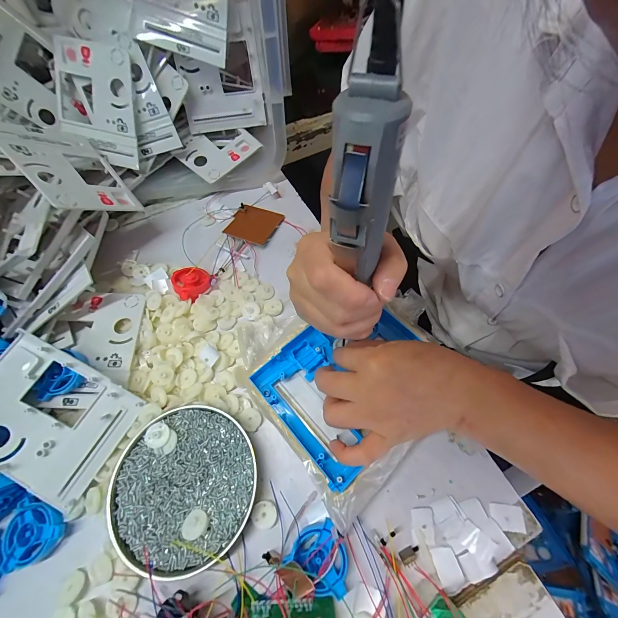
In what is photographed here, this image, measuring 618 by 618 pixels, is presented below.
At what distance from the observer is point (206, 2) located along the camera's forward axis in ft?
1.180

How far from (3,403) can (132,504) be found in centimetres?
16.2

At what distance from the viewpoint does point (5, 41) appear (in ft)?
1.300

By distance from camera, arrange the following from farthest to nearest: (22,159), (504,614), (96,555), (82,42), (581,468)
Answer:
(82,42) → (22,159) → (96,555) → (504,614) → (581,468)

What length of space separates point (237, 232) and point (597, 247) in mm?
392

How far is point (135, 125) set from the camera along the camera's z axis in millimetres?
415

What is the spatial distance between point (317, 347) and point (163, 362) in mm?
175

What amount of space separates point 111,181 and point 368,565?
571 millimetres

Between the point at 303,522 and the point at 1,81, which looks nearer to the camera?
the point at 303,522

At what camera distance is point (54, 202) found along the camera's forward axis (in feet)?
1.039

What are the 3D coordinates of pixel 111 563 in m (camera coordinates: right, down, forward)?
(-0.179, 0.230, 0.260)

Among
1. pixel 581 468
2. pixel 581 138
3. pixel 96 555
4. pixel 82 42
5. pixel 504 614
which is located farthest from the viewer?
pixel 82 42

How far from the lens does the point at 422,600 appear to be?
0.797ft

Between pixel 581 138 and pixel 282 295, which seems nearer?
pixel 581 138

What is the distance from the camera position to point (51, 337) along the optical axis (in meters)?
0.352

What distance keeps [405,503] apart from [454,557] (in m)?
0.054

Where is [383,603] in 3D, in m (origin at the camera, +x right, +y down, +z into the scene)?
(0.062, 0.245, 0.239)

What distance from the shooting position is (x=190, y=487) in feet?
0.930

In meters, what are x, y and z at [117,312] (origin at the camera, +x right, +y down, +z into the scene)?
(-0.240, 0.004, 0.362)

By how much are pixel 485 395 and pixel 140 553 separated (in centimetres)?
31.8

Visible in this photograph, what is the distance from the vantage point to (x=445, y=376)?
0.219m

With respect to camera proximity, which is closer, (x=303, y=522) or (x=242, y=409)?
(x=303, y=522)

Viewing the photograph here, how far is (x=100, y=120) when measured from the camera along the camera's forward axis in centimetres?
40.6
